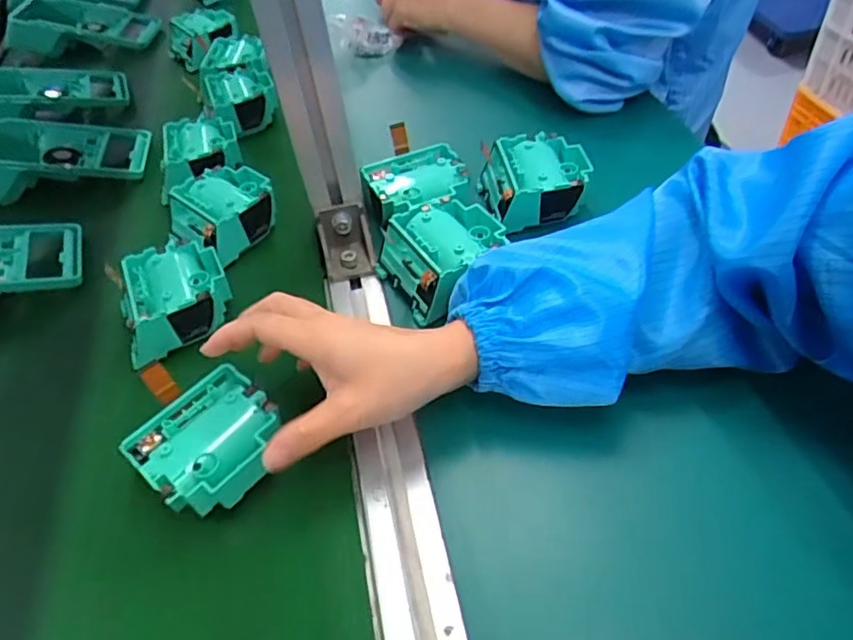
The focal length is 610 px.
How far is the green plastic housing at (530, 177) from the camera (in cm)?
47.5
